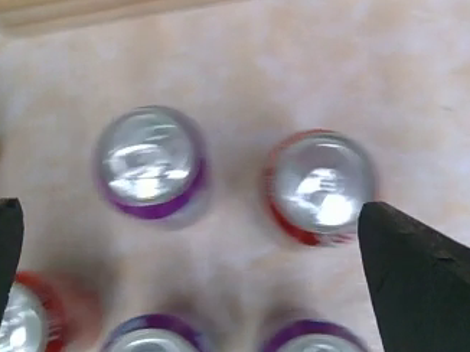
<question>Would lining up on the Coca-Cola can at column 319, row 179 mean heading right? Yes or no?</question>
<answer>yes</answer>
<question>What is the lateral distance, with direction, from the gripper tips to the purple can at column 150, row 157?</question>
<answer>1.0 inches left</answer>
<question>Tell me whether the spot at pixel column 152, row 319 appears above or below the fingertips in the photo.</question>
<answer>below</answer>
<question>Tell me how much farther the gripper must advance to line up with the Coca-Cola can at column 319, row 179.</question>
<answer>about 3.7 inches</answer>
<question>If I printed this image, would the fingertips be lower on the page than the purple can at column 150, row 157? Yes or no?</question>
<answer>yes</answer>
